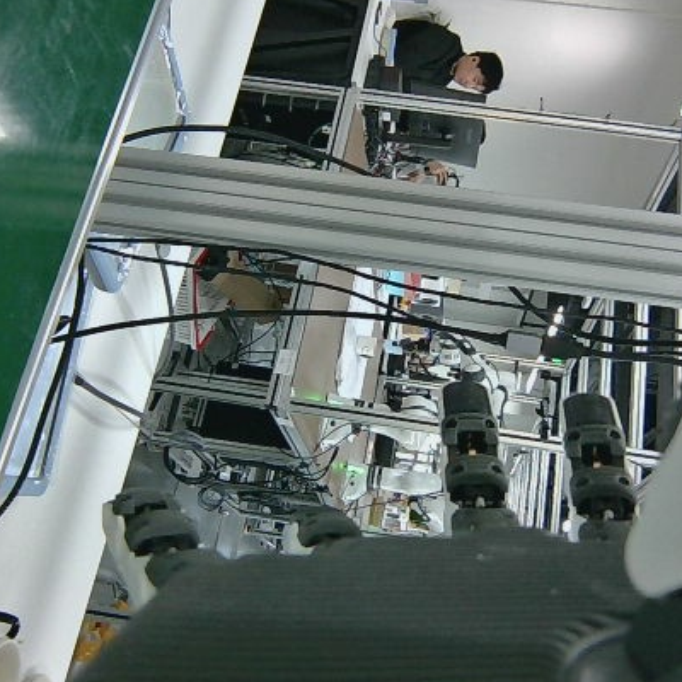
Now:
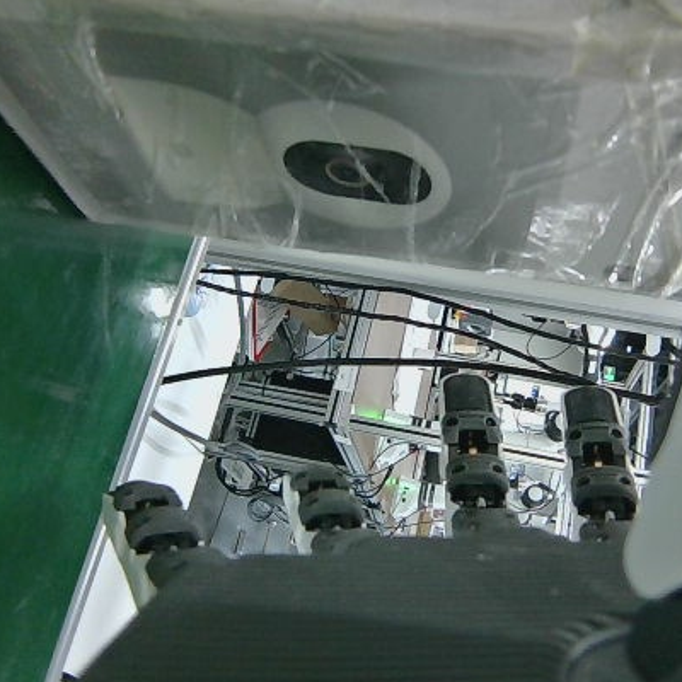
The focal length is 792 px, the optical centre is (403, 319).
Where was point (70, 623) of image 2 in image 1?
out of view
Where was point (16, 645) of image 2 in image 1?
out of view
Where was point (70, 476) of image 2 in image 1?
out of view
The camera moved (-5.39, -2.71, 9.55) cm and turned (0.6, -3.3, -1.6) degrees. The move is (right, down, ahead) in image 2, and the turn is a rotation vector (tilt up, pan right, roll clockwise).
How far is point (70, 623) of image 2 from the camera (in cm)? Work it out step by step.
Match in image 1: out of view, so can't triangulate
Estimated depth ≈ 26.7 cm
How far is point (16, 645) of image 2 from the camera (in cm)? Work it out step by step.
Match in image 1: out of view, so can't triangulate
Estimated depth ≈ 23.0 cm
